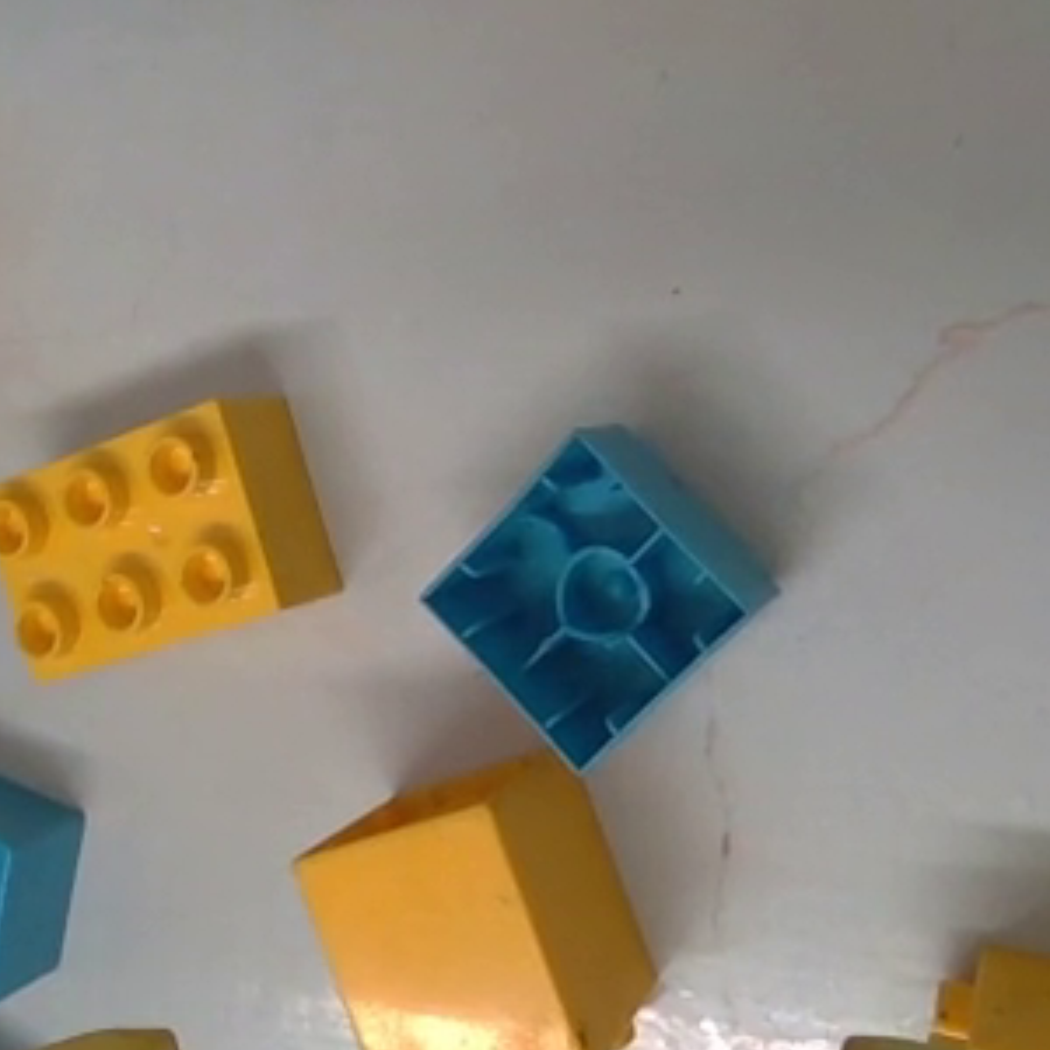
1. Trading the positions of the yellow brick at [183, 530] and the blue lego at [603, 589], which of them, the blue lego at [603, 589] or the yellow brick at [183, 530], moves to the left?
The blue lego.
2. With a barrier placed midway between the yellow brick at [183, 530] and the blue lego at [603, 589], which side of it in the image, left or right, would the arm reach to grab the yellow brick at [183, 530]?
Left.
